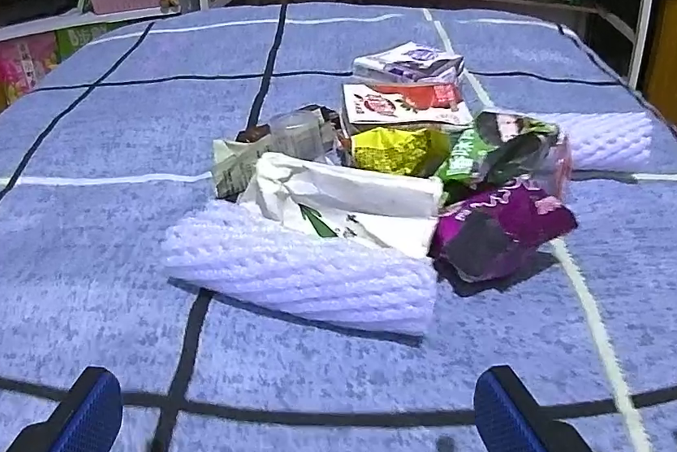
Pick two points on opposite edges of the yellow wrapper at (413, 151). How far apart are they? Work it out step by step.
True size ≈ 4.9 cm
Edge pixels: (351, 150), (449, 152)
Apparent size = sqrt((449 - 351)^2 + (152 - 150)^2) = 98 px
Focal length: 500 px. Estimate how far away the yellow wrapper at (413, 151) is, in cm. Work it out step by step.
Depth = focal length * true size / apparent size = 500 * 4.9 / 98 = 25.0 cm
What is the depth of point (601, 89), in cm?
37.1
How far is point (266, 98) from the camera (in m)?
0.37
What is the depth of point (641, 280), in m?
0.20
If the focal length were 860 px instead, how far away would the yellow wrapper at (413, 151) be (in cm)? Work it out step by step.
Depth = focal length * true size / apparent size = 860 * 4.9 / 98 = 43.0 cm
